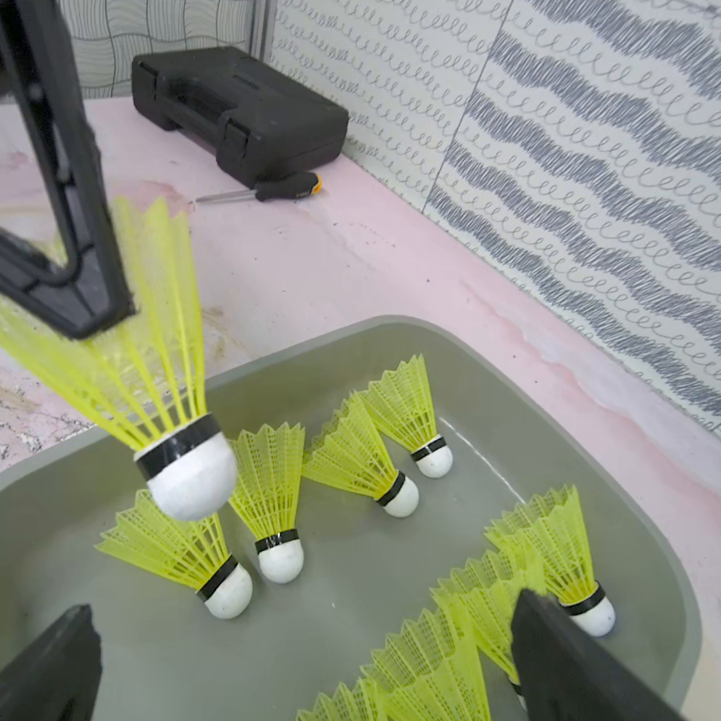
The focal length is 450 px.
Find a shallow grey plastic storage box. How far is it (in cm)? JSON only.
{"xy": [205, 683], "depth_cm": 22.4}
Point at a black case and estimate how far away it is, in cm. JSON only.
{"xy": [271, 126], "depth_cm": 51.4}
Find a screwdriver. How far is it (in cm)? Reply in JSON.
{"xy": [302, 185], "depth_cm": 53.8}
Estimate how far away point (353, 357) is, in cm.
33.9
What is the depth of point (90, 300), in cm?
10.7
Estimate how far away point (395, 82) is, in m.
0.60
